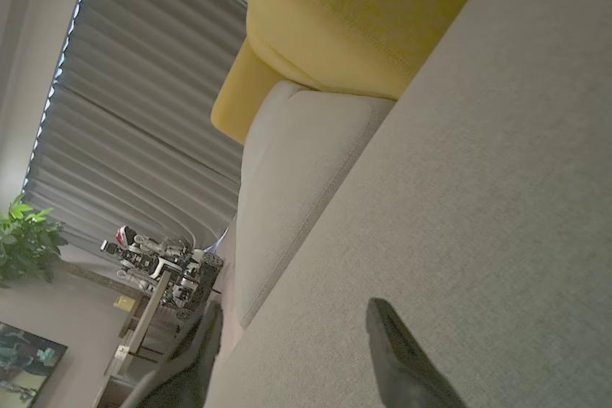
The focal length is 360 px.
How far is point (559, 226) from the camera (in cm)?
17.7
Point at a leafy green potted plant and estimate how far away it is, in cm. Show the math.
Pixel: (17, 242)
Edge pixels: (3, 287), (34, 207)
Span in the image = √((34 - 3)² + (287 - 207)²) = 86 px
Actual span ≈ 67.1 cm
Depth = focal length · actual span / span in the image = 360 · 67.1 / 86 = 280.9 cm
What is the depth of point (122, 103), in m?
3.079
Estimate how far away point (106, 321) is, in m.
2.965
